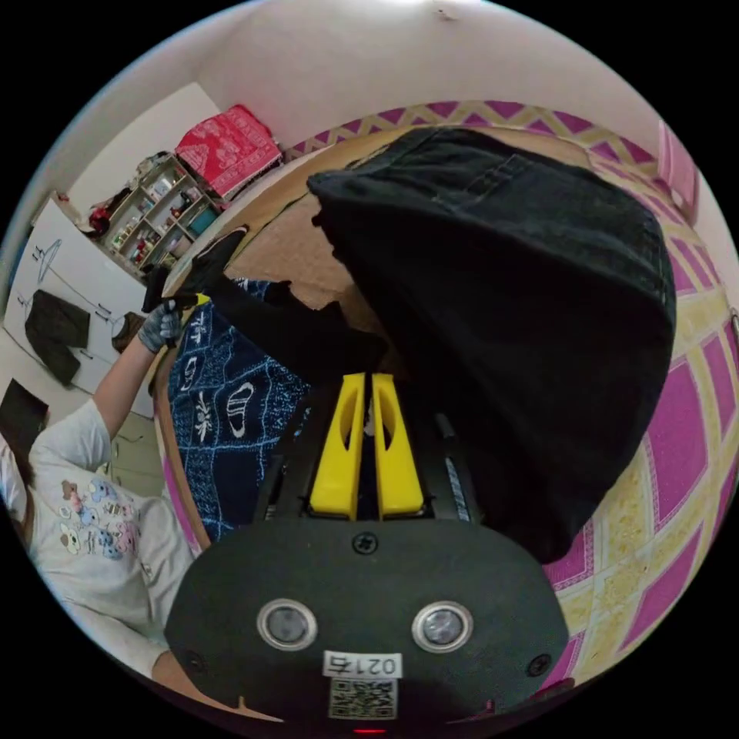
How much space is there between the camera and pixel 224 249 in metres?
0.61

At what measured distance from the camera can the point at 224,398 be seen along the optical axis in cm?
30.3

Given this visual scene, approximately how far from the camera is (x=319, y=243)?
0.40 metres

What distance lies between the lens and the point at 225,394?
1.003 ft

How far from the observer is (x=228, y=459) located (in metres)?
0.26

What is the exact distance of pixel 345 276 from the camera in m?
0.33

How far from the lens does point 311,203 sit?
533mm
